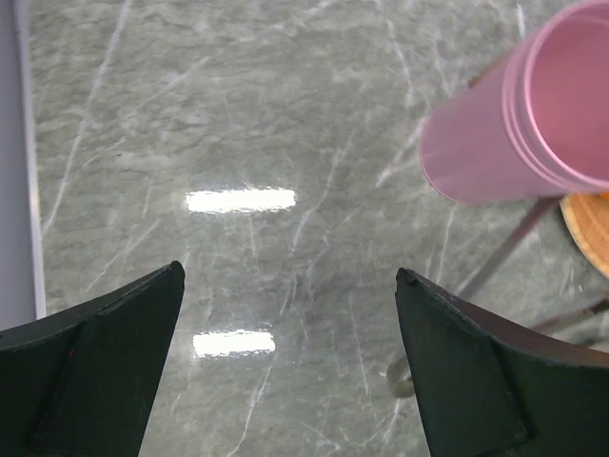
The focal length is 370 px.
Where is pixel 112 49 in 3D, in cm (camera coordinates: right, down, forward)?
(-17.4, -16.6, 33.6)

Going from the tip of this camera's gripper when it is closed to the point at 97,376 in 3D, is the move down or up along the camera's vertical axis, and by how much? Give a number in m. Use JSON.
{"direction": "down", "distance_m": 0.017}

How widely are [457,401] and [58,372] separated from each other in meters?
0.089

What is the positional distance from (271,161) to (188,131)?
0.080 meters

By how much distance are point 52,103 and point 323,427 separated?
38.9 cm

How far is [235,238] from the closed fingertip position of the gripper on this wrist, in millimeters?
204

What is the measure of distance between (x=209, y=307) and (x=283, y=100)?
0.204m

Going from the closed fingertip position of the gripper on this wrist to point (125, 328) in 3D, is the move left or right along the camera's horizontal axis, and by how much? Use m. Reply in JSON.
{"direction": "left", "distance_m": 0.043}

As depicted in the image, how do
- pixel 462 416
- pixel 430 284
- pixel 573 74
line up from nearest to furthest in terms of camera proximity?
pixel 462 416, pixel 430 284, pixel 573 74

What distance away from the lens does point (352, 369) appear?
353 mm

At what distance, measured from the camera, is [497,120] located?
9.06 inches

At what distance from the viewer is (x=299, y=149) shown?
0.348 meters

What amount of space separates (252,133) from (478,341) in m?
0.301

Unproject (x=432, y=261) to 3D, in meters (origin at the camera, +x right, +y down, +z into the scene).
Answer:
(0.124, 0.029, 0.357)

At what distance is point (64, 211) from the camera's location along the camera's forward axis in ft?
1.098

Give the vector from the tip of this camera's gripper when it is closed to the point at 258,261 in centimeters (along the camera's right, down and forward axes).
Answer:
(-3.6, 1.1, 19.7)

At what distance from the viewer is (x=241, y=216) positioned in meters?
0.345

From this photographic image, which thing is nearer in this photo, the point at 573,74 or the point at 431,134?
the point at 573,74

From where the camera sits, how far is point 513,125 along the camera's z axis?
21.8cm

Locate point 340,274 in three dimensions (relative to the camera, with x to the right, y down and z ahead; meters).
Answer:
(0.035, 0.041, 0.351)

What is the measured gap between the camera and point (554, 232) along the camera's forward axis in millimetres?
365

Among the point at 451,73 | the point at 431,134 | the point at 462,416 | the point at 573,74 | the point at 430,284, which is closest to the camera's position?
the point at 462,416

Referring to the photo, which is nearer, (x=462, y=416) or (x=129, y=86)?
(x=462, y=416)

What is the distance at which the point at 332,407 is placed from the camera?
35.2cm

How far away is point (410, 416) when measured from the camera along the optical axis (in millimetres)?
357

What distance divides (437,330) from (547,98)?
278 mm

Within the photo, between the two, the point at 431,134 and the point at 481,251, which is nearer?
the point at 431,134
